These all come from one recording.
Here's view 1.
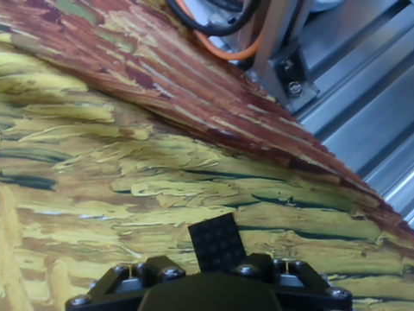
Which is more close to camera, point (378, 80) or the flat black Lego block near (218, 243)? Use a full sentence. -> Between point (378, 80) and the flat black Lego block near (218, 243), the one that comes first in depth is the flat black Lego block near (218, 243).
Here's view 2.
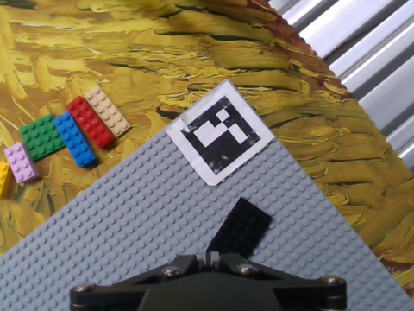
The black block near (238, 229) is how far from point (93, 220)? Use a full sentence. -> A string stretched from point (93, 220) to the black block near (238, 229) would measure 12.4 cm.
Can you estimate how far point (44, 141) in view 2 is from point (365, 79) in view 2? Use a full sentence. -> The distance from point (365, 79) in view 2 to point (44, 141) in view 2 is 28.4 cm.
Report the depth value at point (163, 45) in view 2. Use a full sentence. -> Point (163, 45) in view 2 sits 34.7 cm from the camera.
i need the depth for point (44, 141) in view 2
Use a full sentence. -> From where the picture was taken, point (44, 141) in view 2 is about 34.4 cm away.
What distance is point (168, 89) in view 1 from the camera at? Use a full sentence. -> From the lens, point (168, 89) in view 1 is about 27.9 cm away.
